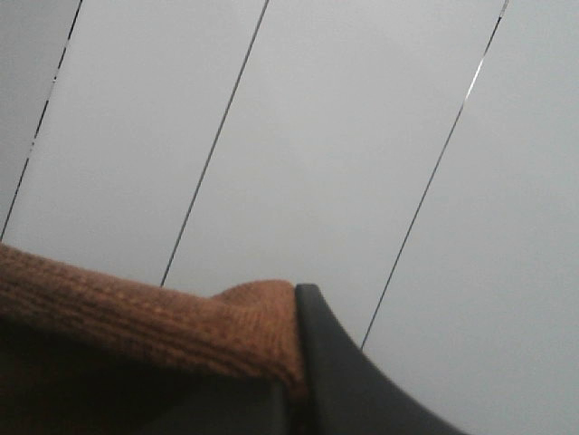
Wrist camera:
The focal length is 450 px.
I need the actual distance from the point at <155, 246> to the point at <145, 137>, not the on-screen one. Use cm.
Looks like 25.5 centimeters.

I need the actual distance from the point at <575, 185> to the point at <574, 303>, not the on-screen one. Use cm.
Looks like 23.4 centimeters.

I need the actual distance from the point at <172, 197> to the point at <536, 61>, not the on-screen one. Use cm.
Looks like 81.6 centimeters.

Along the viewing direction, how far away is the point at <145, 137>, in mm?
Looks like 1043 millimeters.

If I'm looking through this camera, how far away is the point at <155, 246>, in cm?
Estimated at 106.5 centimeters.

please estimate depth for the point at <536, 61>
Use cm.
It's roughly 90.4 centimeters from the lens.

